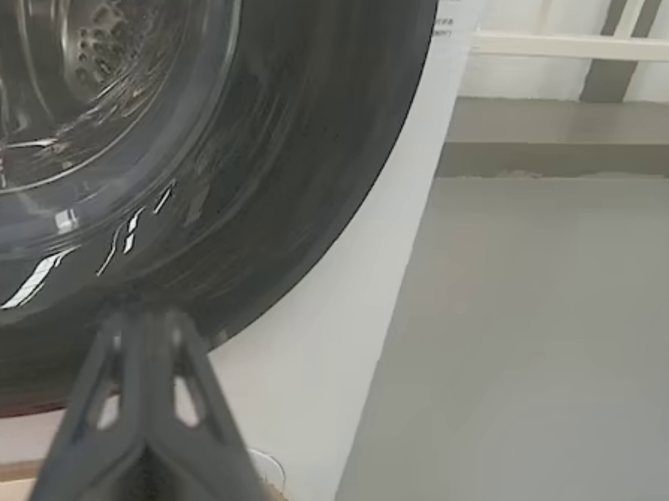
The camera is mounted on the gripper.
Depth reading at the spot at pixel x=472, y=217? 139.4 centimetres
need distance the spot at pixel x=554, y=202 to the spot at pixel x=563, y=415 64.3 centimetres
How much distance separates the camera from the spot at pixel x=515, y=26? 156.4 centimetres
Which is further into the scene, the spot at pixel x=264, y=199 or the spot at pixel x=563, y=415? The spot at pixel x=563, y=415
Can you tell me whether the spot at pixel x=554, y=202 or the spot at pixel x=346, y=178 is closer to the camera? The spot at pixel x=346, y=178
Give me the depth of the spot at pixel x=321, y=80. 43.3 centimetres
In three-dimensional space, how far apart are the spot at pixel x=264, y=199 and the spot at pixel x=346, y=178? 5.3 centimetres
